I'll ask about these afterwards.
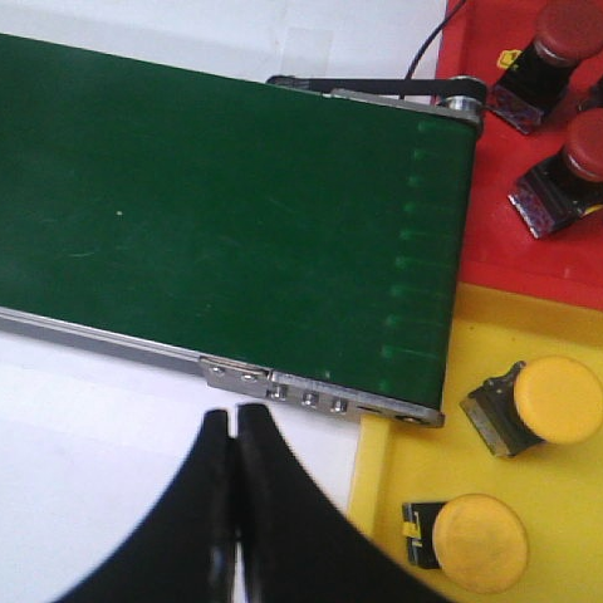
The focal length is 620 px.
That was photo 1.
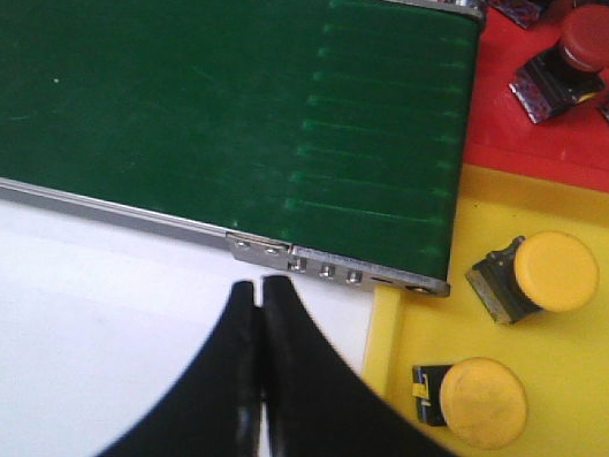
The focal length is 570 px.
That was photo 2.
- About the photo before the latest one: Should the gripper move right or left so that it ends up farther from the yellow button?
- Left.
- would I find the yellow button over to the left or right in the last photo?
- Right.
